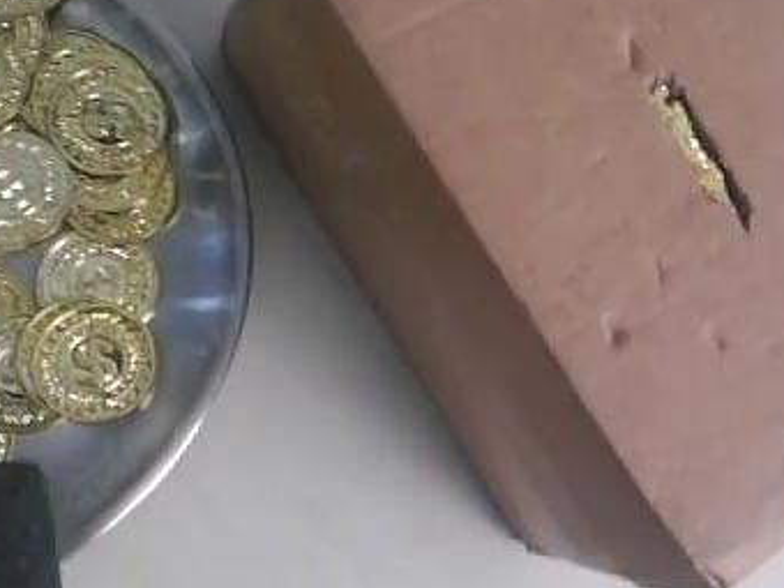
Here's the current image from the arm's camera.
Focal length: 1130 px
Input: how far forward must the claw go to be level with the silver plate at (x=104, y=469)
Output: Approx. 0.18 m.
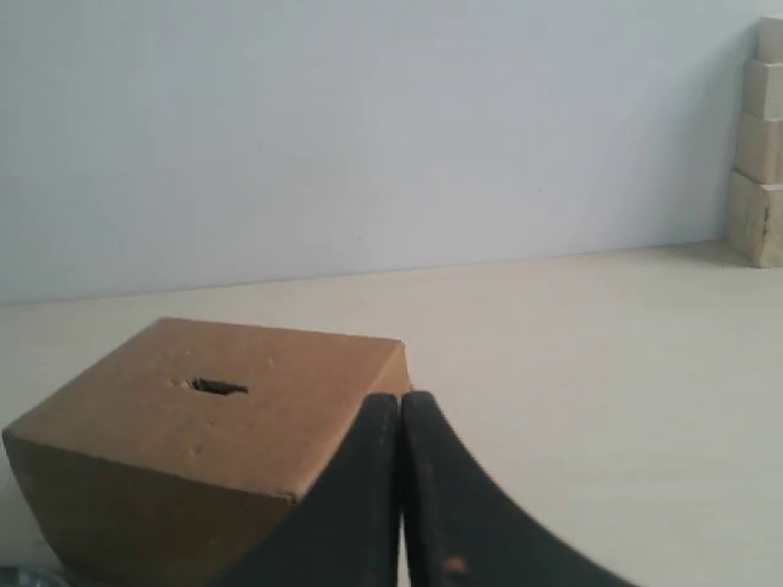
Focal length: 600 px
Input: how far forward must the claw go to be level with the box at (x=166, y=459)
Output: Approx. 0.14 m.
